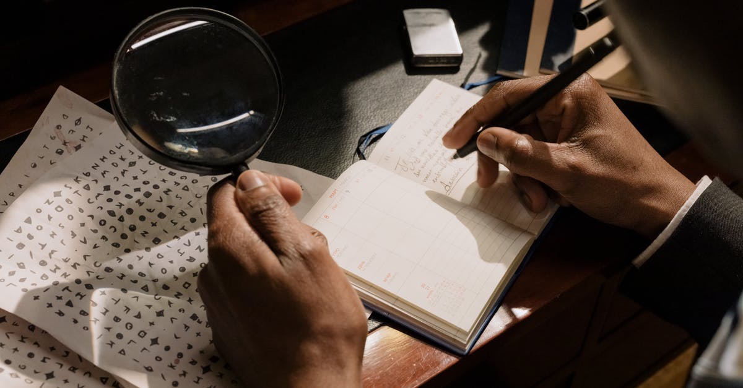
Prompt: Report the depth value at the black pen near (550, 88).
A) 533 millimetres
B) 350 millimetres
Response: A

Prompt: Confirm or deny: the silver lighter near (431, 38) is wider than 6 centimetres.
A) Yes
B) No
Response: B

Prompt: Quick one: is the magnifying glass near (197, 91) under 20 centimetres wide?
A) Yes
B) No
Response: A

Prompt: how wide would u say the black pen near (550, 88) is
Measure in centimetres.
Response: 0.9 centimetres

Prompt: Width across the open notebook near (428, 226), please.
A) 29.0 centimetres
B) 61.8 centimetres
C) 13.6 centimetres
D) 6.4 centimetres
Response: C

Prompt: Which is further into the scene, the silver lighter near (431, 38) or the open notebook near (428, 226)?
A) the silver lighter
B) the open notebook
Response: A

